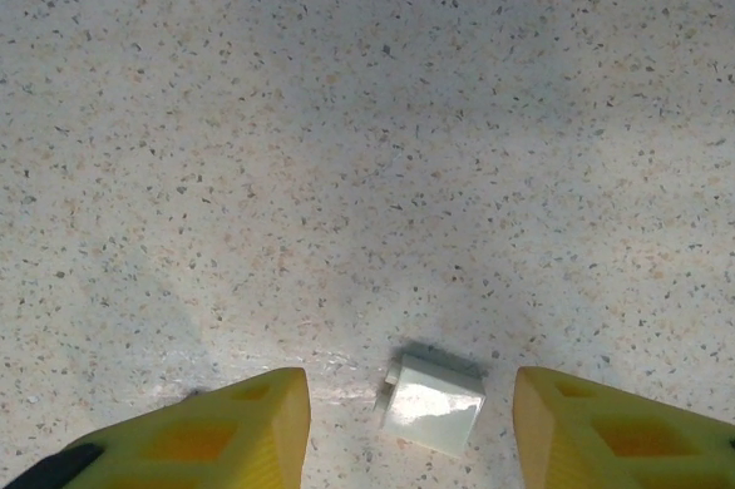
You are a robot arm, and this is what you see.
I need to center on the cream brick at 433,408. Shift left or right?
=> right
what is distance of the cream brick at 433,408 to the camera
Measure in cm.
=> 21.1cm
Vertical misalignment, gripper frame, to the cream brick at 433,408: how much and which way in cm?
=> 9.8cm down
